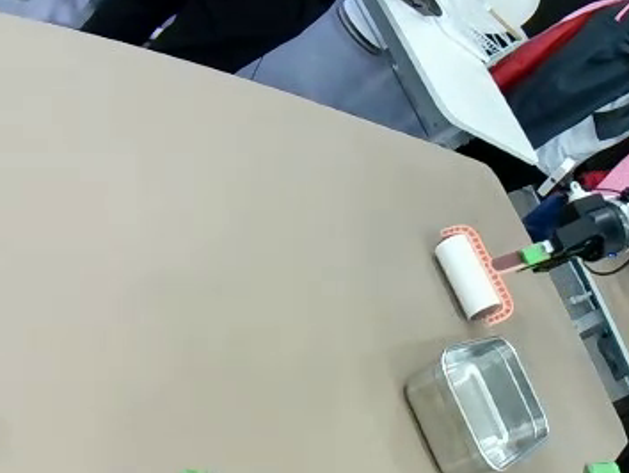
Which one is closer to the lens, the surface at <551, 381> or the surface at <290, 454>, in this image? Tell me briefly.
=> The closer one is the surface at <290, 454>.
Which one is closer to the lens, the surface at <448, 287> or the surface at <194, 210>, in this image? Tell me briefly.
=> The closer one is the surface at <194, 210>.
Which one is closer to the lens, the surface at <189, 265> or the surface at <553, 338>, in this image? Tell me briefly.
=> The closer one is the surface at <189, 265>.
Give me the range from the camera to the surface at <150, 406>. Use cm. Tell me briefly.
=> The camera is 38.7 centimetres from the surface at <150, 406>.
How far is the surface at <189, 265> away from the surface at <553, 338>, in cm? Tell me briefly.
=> roughly 72.4 centimetres
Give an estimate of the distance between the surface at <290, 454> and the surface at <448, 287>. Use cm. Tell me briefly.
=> They're about 40.2 centimetres apart.
